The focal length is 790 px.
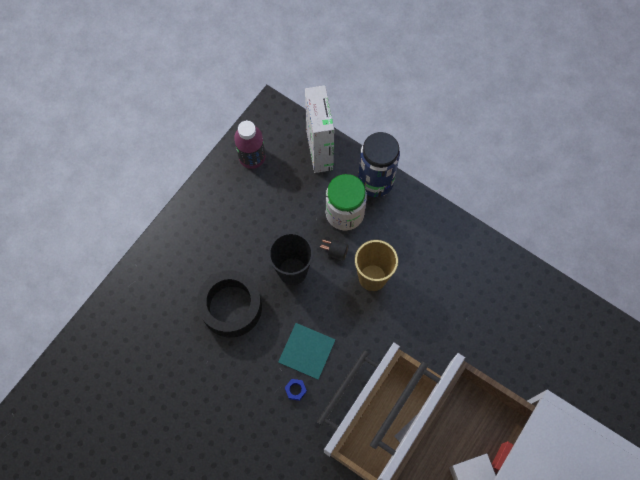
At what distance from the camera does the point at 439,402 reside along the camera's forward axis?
1.106 metres

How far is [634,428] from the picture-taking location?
132.6 cm

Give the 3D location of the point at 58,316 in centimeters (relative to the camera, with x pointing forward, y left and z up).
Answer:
(212.2, 69.9, -20.5)

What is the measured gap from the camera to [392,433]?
1.309 meters

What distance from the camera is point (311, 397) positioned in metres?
1.345

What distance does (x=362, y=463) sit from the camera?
1.293 meters

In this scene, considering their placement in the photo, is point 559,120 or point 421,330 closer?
point 421,330

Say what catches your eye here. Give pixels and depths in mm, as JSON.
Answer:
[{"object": "charger", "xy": [336, 249], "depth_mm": 1396}, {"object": "jar", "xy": [345, 202], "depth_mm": 1348}]

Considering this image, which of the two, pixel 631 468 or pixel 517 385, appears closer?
pixel 631 468

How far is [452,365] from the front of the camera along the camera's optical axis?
111.0 cm

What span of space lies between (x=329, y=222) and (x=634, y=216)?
3.790ft

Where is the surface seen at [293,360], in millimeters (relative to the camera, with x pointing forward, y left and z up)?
(1362, 45, -207)

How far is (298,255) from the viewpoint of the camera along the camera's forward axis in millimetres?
1404

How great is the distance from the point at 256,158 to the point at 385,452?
0.564 m

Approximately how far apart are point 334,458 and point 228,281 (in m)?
0.348

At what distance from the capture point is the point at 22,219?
2213mm

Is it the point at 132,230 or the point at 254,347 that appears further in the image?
the point at 132,230

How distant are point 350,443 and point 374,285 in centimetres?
26.4
